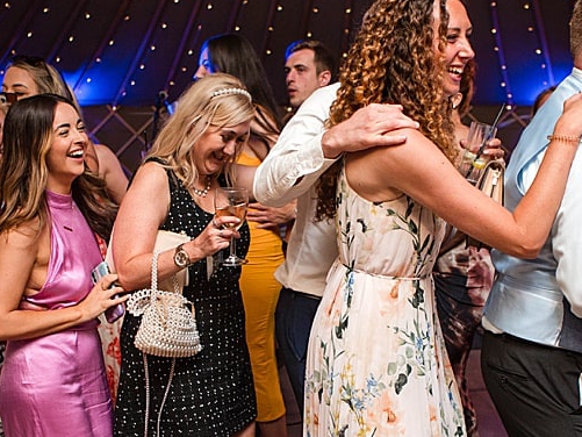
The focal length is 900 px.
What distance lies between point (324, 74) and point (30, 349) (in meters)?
1.47

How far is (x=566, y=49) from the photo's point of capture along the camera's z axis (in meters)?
4.84

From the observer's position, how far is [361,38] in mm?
1647

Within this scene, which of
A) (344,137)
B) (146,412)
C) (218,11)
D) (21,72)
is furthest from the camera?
(218,11)

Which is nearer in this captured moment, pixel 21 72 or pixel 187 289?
pixel 187 289

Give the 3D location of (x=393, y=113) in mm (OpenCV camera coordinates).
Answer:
(173, -177, 1518)

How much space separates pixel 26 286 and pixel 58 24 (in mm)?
2874

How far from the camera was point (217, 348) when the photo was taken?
2.09 meters

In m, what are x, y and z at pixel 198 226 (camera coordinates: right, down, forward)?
(-0.21, 0.02, 2.04)

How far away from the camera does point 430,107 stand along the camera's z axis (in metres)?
1.59

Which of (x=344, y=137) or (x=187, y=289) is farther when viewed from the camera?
(x=187, y=289)

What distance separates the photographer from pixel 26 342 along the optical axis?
79.7 inches

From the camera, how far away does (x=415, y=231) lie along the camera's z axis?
63.8 inches

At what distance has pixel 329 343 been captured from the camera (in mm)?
1662

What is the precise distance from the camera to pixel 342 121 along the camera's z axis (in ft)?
5.48

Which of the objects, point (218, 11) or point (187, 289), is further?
point (218, 11)

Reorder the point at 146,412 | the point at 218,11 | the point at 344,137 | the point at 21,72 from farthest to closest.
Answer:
the point at 218,11 → the point at 21,72 → the point at 146,412 → the point at 344,137

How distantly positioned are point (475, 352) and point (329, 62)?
9.51 feet

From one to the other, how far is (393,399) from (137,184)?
78 centimetres

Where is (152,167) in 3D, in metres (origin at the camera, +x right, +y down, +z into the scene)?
(-0.31, -0.11, 2.03)

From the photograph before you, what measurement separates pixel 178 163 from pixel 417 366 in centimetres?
78

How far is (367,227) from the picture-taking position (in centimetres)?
162

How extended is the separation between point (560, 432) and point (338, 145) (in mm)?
663
